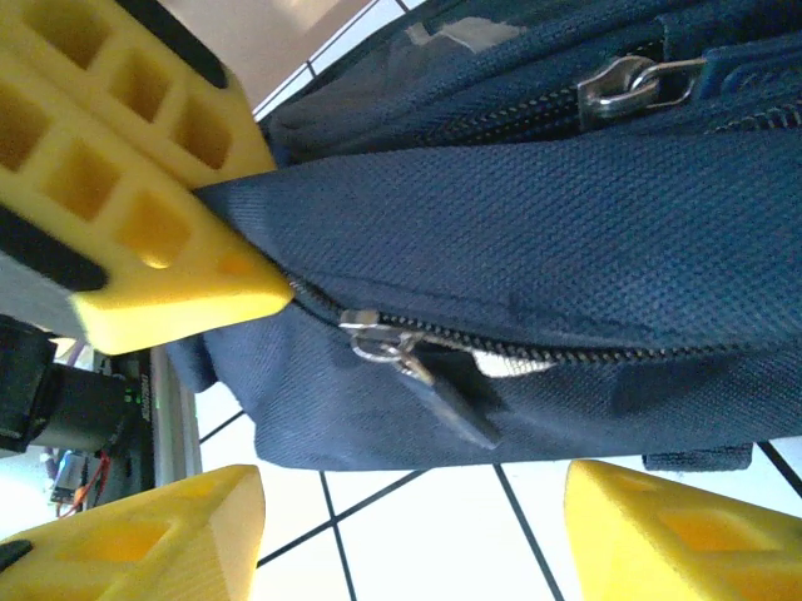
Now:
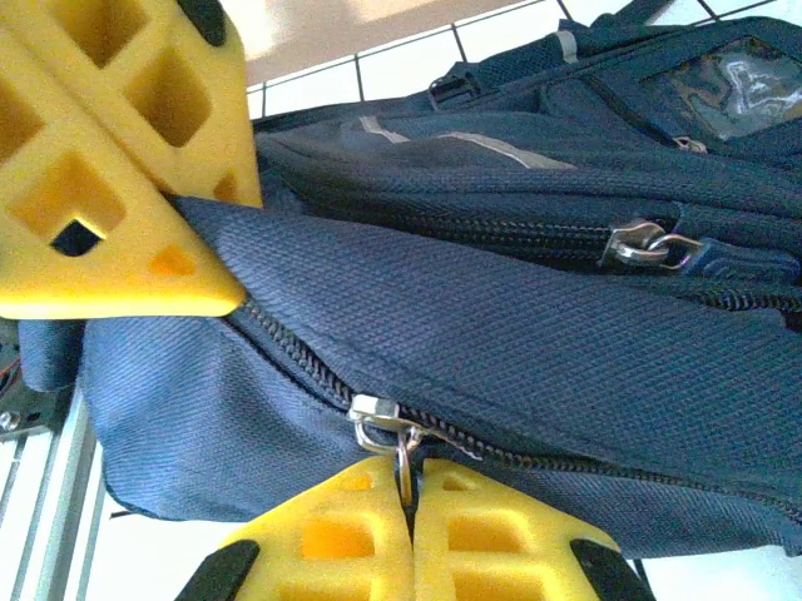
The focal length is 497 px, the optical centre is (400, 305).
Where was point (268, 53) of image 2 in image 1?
hidden
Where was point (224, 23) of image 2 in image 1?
moved
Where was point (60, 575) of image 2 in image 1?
out of view
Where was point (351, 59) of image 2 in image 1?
[305, 67]
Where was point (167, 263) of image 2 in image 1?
moved
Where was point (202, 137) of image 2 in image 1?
moved
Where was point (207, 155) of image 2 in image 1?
moved
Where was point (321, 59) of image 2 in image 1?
[279, 81]
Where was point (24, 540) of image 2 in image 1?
out of view
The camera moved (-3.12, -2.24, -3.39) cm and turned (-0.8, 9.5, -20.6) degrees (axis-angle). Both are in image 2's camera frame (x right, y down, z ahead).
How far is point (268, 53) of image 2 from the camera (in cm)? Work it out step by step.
Match in image 1: hidden, so can't triangulate
Depth by eye ≈ 55.2 cm
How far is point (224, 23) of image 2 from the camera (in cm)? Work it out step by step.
Match in image 1: it moved, so can't triangulate
Depth by eye ≈ 7.4 cm
